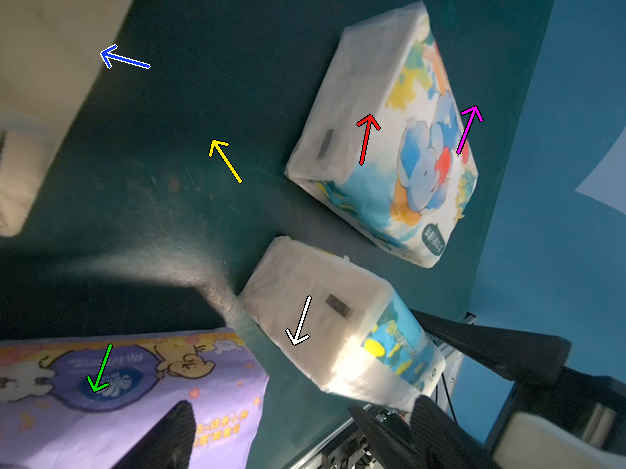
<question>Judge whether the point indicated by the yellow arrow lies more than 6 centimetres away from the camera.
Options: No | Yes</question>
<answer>Yes</answer>
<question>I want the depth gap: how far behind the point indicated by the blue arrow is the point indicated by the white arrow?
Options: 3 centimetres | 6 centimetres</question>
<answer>3 centimetres</answer>
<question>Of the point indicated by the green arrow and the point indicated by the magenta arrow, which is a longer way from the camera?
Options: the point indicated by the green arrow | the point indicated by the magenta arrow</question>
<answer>the point indicated by the magenta arrow</answer>
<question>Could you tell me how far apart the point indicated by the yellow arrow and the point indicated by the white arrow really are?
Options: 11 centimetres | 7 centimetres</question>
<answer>11 centimetres</answer>
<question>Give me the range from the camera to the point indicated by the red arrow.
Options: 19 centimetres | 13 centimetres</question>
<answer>13 centimetres</answer>
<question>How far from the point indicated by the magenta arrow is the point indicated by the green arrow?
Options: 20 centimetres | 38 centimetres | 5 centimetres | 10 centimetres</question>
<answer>38 centimetres</answer>
